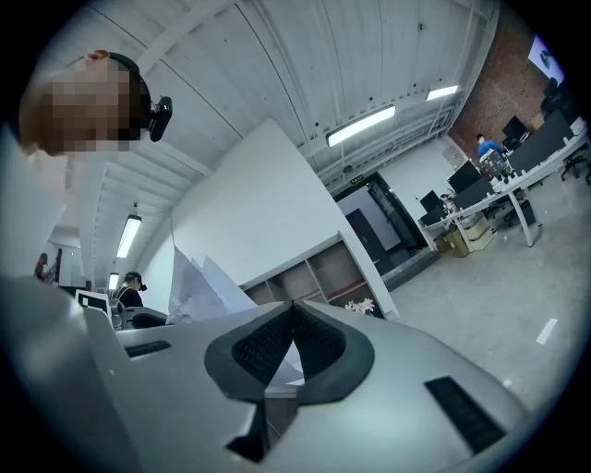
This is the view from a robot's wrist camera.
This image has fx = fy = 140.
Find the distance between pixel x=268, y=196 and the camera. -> 1.164 m
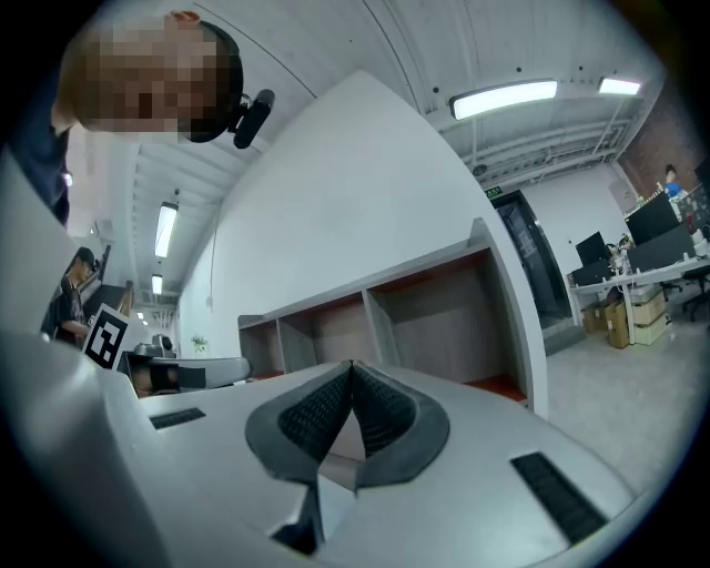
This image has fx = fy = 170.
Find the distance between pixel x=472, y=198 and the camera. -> 0.366 m
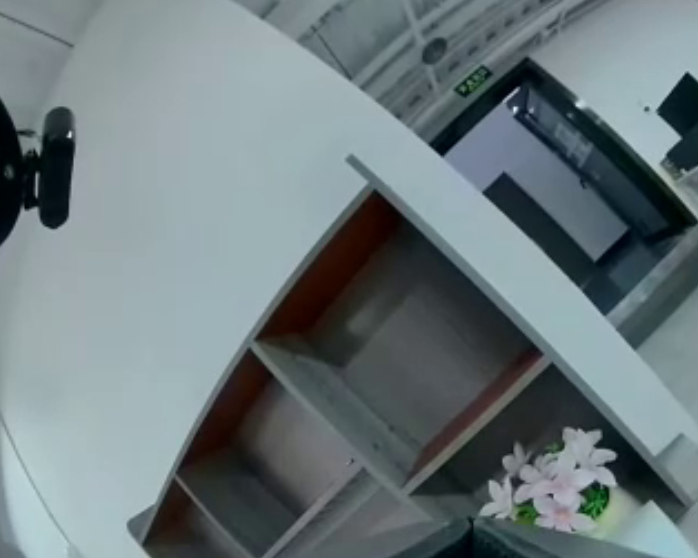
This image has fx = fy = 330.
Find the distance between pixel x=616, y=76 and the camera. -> 2.586 m
